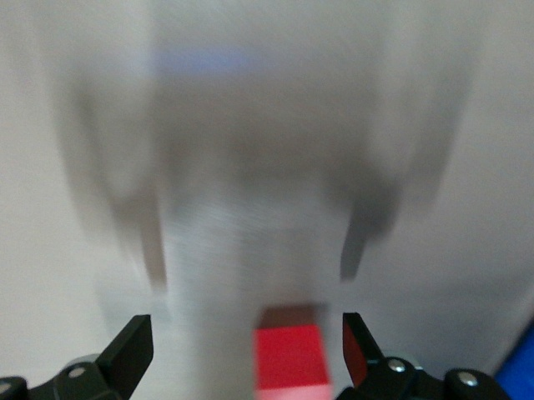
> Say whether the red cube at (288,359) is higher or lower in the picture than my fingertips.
Lower.
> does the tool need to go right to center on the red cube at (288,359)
Yes.
